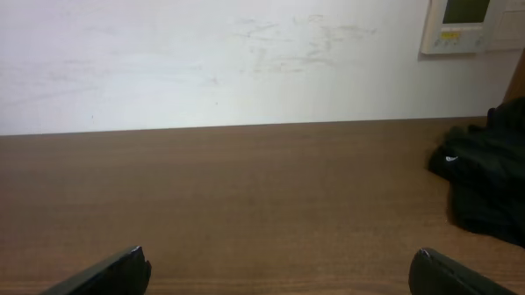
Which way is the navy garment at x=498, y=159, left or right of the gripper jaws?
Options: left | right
right
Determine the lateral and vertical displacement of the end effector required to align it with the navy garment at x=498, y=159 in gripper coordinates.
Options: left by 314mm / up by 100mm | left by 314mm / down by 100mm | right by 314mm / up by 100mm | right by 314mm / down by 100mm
right by 314mm / down by 100mm
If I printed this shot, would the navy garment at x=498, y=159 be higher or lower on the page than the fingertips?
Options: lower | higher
higher
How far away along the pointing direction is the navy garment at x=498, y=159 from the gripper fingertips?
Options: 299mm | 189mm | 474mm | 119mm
299mm
